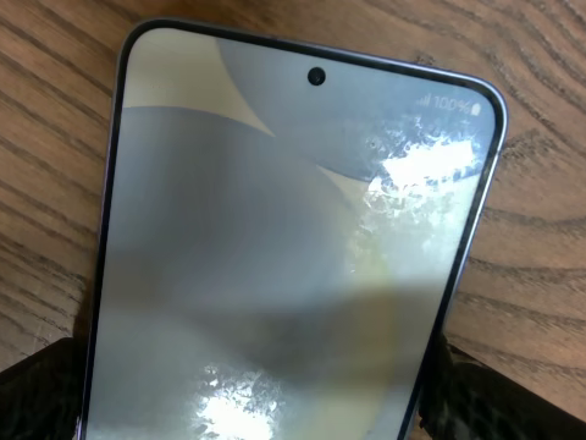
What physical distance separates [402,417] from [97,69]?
0.347ft

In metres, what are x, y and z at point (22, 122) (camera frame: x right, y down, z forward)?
(-0.060, -0.022, 0.082)

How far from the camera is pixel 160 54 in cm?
7.8

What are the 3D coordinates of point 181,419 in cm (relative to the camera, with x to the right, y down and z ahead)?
(-2.6, 4.7, 9.1)

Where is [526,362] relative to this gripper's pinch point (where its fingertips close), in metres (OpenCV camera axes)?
(0.067, 0.002, 0.008)

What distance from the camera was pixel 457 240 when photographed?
8.9cm

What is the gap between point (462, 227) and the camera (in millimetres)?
89

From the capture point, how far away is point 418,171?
0.085m

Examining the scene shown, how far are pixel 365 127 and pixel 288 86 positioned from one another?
0.018m

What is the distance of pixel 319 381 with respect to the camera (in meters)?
0.092

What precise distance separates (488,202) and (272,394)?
0.217ft

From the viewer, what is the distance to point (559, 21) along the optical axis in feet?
0.284

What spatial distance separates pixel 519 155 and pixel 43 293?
0.115 metres

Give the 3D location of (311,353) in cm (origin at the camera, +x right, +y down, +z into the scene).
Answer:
(0.4, 3.0, 9.1)

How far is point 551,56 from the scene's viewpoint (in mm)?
88

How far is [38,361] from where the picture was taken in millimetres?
75

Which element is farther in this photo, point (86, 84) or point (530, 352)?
point (530, 352)

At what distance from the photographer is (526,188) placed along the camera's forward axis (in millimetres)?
94

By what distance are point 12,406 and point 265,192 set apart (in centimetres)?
6.1

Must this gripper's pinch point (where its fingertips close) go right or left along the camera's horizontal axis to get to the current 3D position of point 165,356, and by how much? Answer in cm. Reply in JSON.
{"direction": "left", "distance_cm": 2.0}

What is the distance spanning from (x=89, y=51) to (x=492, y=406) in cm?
10.5

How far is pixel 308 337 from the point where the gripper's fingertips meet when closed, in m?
0.015
